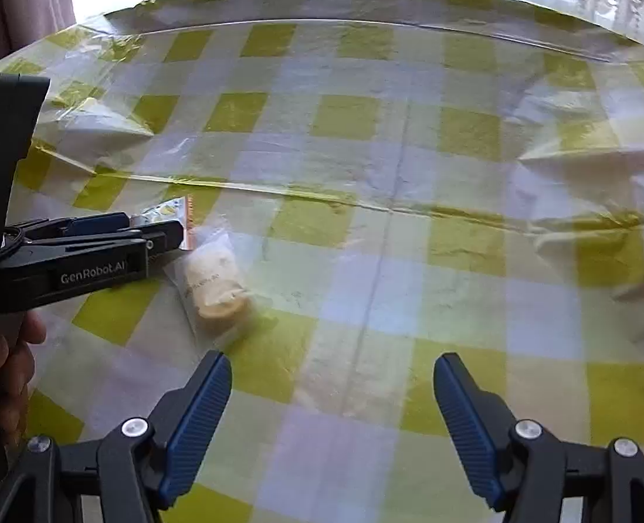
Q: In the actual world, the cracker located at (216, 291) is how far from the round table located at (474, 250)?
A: approx 6.6 inches
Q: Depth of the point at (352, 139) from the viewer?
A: 11.5 inches, roughly.
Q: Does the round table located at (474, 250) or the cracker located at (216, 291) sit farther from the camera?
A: The round table is more distant.
